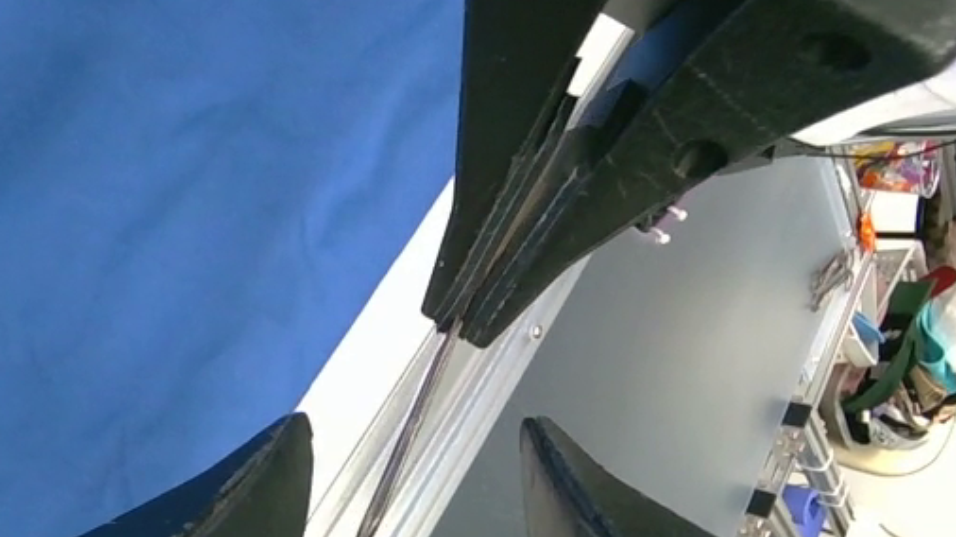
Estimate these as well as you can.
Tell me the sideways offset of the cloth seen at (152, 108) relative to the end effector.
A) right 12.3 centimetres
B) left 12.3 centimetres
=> B)
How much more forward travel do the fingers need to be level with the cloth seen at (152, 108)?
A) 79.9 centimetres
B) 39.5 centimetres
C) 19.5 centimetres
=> C)
